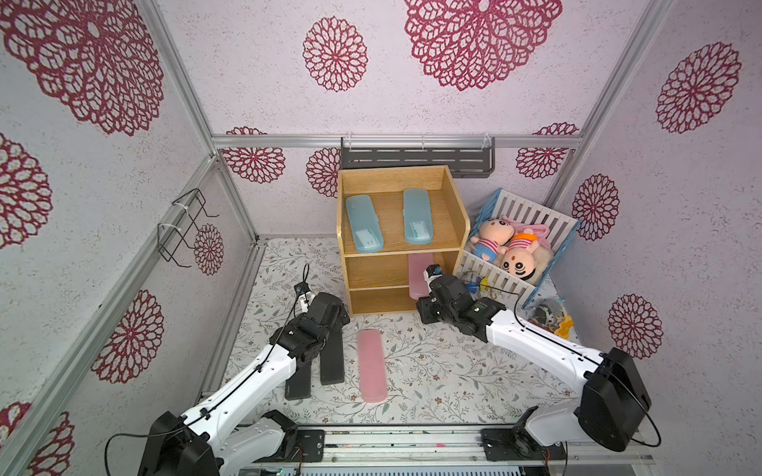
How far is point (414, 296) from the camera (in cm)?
83.8
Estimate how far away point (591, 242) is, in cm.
95.6
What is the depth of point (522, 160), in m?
1.04
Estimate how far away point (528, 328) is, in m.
0.53
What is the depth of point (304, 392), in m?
0.82
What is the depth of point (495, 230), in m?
1.05
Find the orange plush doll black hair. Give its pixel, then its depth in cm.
(518, 260), 97.3 cm
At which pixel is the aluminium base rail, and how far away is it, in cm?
(386, 451), 74.9 cm
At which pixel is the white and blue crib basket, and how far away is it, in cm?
(515, 243), 103.7 cm
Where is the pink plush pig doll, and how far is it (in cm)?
(493, 233), 105.0 cm
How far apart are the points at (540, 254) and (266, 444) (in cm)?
98.5
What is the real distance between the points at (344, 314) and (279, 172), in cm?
60.7
